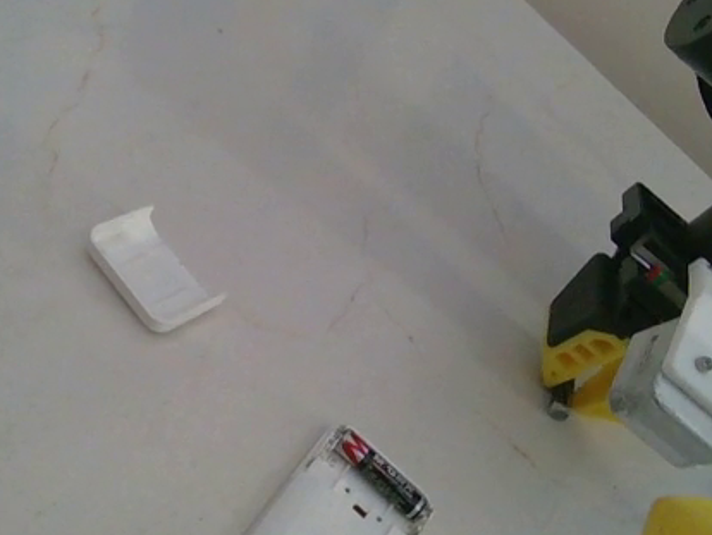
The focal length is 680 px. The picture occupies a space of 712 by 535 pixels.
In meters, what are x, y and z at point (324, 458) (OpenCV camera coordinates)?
(-0.012, 0.073, 0.257)

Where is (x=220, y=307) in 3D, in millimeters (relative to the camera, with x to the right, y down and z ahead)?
(-59, 17, 293)

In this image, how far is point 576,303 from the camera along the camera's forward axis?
0.335 meters

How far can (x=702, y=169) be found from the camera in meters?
0.705

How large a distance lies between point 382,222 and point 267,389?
0.138m

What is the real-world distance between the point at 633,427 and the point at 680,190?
0.399m

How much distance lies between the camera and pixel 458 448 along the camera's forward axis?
1.013 feet

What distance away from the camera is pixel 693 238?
303mm

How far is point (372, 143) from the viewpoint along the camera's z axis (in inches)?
16.68

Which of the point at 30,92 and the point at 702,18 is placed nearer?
the point at 702,18

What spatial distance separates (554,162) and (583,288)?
0.205 meters

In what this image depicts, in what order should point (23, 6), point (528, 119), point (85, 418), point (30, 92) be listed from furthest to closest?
1. point (528, 119)
2. point (23, 6)
3. point (30, 92)
4. point (85, 418)

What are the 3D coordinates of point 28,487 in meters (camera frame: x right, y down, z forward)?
(-0.107, 0.072, 0.211)

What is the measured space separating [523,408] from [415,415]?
2.65 inches

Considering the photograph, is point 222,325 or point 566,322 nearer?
point 222,325

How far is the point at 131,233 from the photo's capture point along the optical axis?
29.2 centimetres

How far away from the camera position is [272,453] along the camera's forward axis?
26.2 cm

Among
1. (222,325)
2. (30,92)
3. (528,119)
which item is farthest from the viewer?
(528,119)

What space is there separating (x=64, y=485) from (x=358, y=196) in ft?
0.742

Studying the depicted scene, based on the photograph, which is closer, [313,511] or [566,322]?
[313,511]

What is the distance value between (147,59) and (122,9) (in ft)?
0.145

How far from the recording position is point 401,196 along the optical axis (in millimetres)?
405

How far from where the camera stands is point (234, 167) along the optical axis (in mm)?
351
